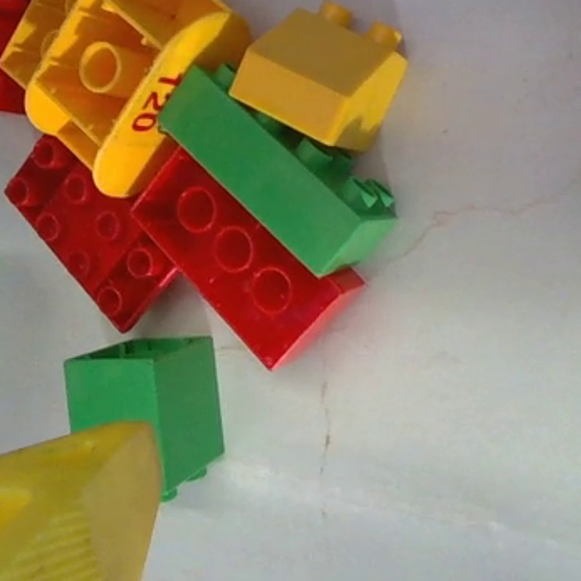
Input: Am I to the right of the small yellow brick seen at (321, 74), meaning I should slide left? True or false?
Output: true
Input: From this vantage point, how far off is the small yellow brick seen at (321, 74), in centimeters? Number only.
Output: 17
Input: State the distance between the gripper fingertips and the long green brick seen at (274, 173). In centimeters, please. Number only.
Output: 9
